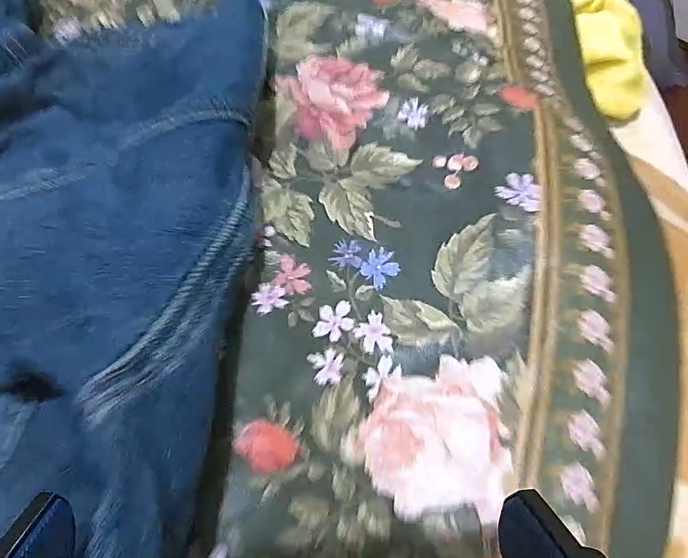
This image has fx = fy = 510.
[request] I'd like the distance from the camera to the spot at x=453, y=433. Use mm. No need to be exact. Number only.
[reply] 160
[request] Estimate how far from the lens the bedspread located at x=429, y=285 is. Use mm. No need to be exact. Number only.
[reply] 189
[request] Which is nearest the camera out of the yellow cloth located at x=608, y=33 and the spot at x=562, y=419?
[reply] spot at x=562, y=419
[request] What is the true 3D distance from the spot at x=562, y=419 to the bedspread located at x=429, y=285, in mm? No need to be exact. Number only.
[reply] 70
[request] Is the camera more than 100 millimeters away from the spot at x=4, y=8?
[reply] yep
[request] Depth reading at the spot at x=207, y=107, in mm? No need to be exact. Number only.
[reply] 187
